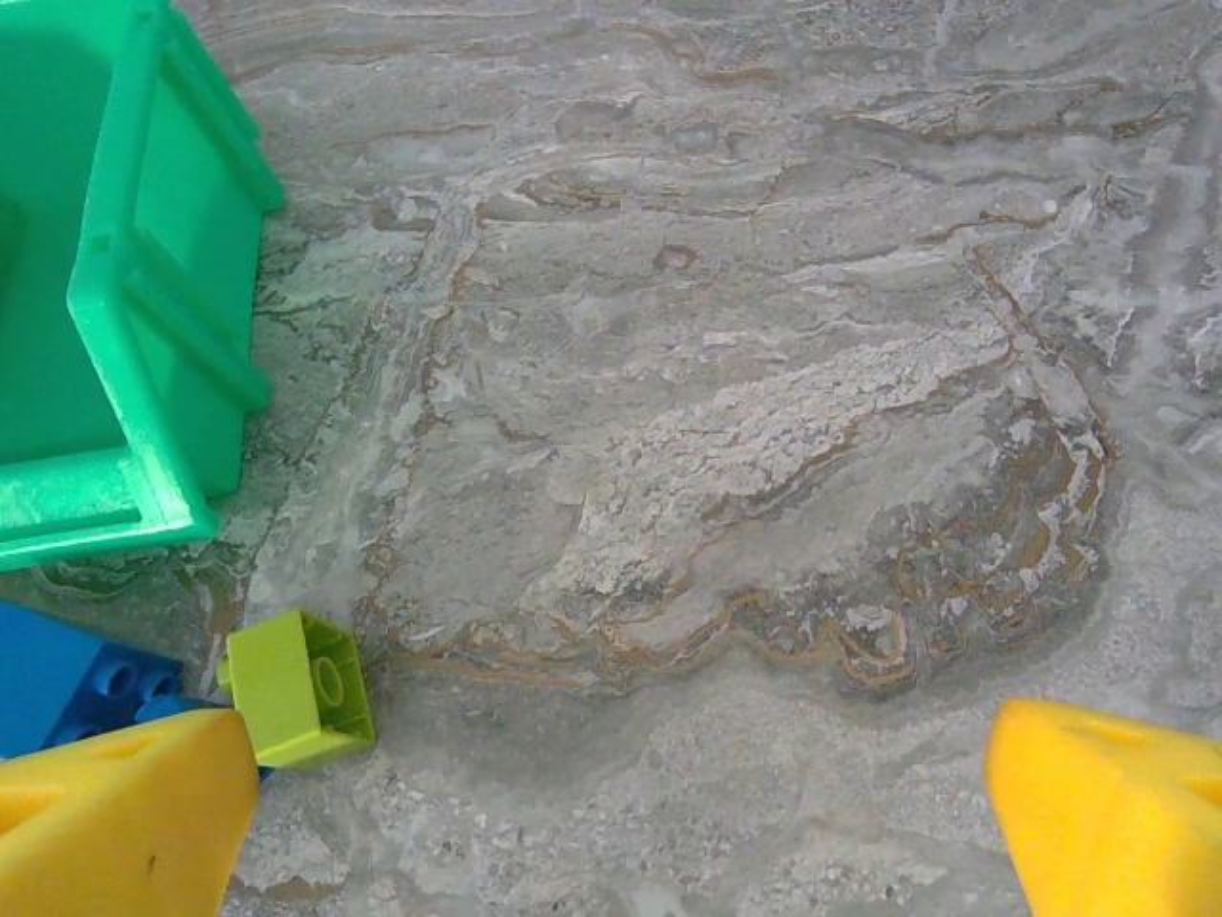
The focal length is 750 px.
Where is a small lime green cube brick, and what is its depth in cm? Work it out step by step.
Position in the image: (298, 690)
Opposite edges: (273, 617), (320, 760)
Apparent span = √((320 − 273)² + (760 − 617)²) = 151 px
Physical span ≈ 3.7 cm
Depth = focal length × physical span / apparent span = 750 × 3.7 / 151 = 18.4 cm
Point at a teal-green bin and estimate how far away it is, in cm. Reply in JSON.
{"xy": [155, 325], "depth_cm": 18.9}
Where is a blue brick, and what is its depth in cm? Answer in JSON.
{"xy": [67, 677], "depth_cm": 18.2}
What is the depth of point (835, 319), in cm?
23.5
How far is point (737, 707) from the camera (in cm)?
18.9
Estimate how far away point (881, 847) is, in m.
0.17
